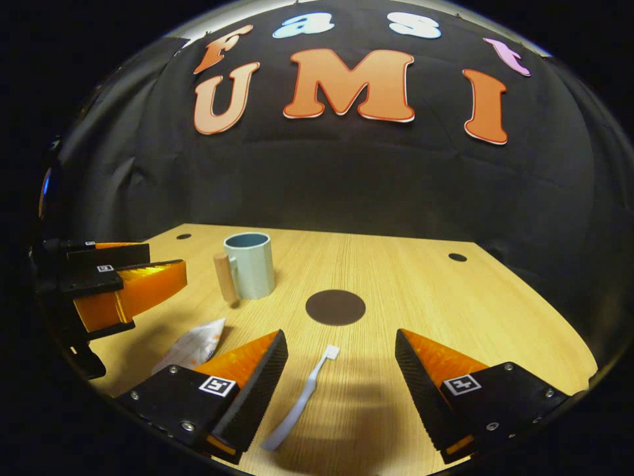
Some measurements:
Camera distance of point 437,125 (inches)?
Close to 16.0 in.

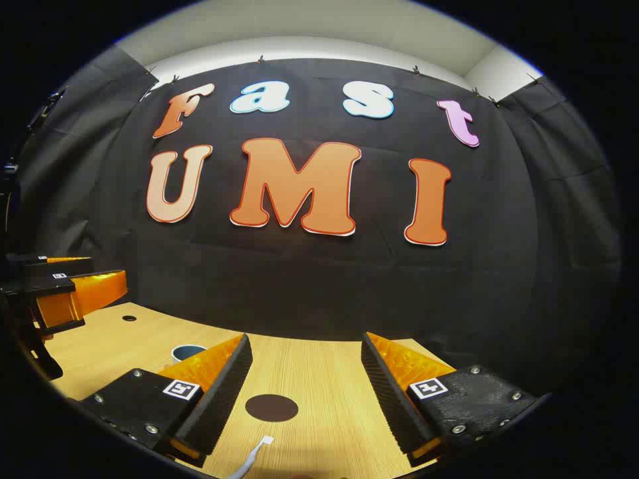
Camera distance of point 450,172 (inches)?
Close to 21.6 in.

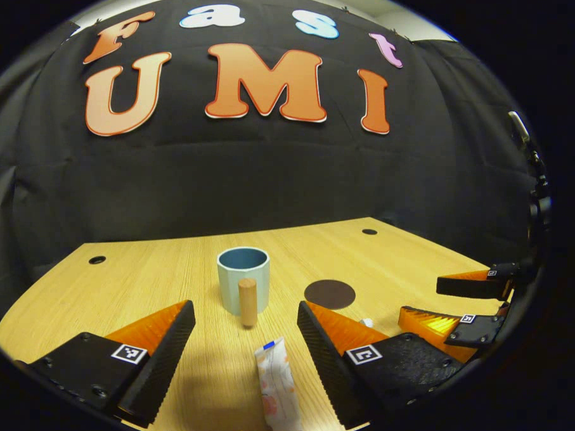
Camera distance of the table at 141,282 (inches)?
Close to 13.4 in.

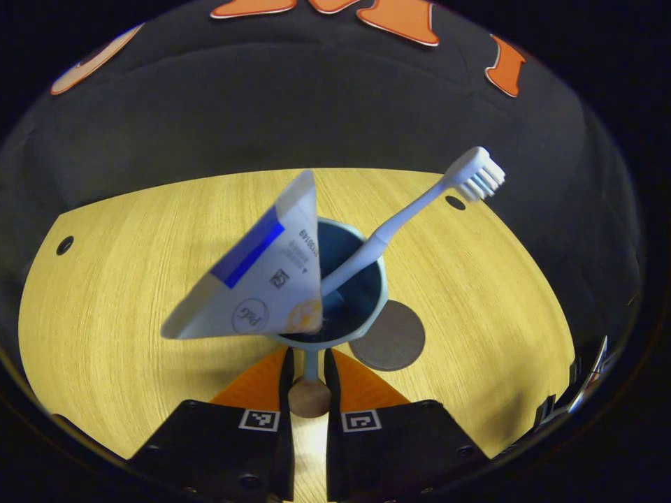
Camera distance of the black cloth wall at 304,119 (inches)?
Close to 11.4 in.

